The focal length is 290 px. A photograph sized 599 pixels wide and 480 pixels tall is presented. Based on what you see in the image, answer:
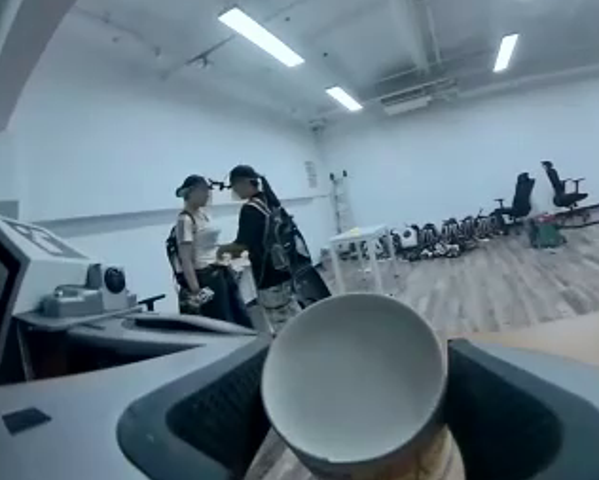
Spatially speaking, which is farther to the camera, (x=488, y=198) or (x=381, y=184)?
(x=381, y=184)

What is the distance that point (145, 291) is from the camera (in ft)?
9.516

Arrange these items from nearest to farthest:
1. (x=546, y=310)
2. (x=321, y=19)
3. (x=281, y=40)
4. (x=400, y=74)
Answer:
(x=546, y=310) → (x=281, y=40) → (x=321, y=19) → (x=400, y=74)

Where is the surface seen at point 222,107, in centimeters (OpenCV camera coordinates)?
(-117.2, -188.8, 391.1)

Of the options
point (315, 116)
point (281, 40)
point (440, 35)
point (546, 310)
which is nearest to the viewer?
point (546, 310)

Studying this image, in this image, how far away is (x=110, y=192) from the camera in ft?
8.602

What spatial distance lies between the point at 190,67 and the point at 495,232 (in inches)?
215.29

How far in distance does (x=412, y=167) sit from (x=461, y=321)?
4.110m

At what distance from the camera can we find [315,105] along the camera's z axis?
210.06 inches

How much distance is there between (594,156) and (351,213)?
5.162 meters

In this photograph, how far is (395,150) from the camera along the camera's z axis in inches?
217.27

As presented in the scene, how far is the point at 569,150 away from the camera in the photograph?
3.651 metres

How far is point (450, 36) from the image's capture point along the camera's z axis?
136.69 inches

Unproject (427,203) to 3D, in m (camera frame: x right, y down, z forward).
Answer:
(2.563, -0.696, 5.326)

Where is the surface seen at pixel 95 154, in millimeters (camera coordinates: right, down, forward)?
(-1984, -746, 2476)

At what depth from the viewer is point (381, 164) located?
225.11 inches

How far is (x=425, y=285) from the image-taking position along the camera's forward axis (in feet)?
10.270

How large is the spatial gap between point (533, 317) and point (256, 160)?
4166mm

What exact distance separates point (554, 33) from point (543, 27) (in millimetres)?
418

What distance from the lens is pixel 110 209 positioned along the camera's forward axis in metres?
2.622

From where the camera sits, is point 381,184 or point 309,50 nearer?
point 309,50

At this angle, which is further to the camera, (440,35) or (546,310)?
(440,35)

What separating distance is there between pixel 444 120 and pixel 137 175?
5285mm
